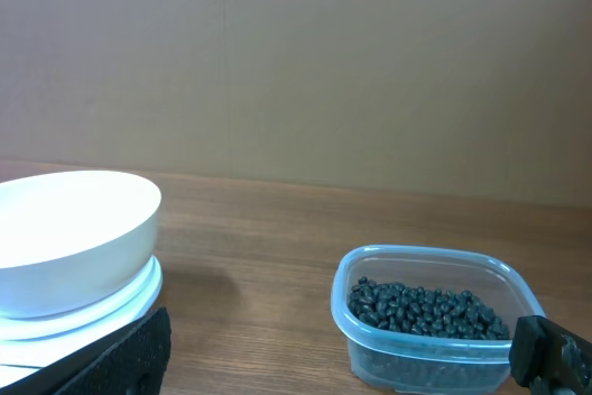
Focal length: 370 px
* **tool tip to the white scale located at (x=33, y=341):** 30.6 centimeters
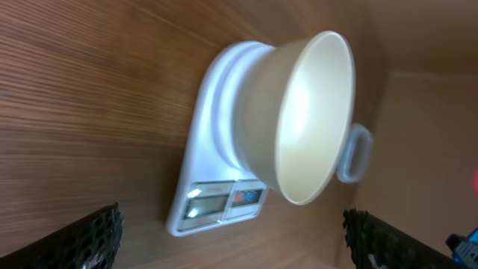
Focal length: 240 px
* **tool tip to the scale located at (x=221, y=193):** 18.2 centimeters
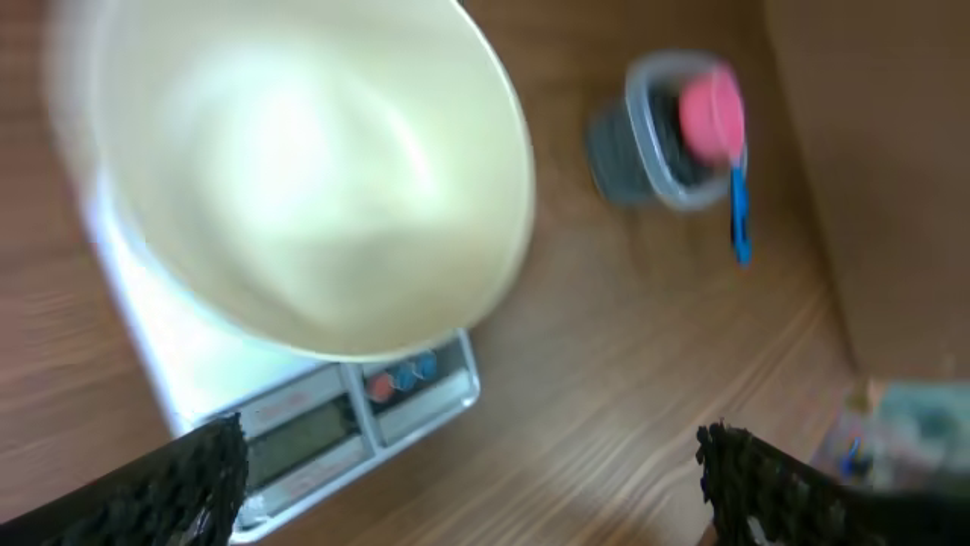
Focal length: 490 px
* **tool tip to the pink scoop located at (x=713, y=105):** 39.4 centimeters
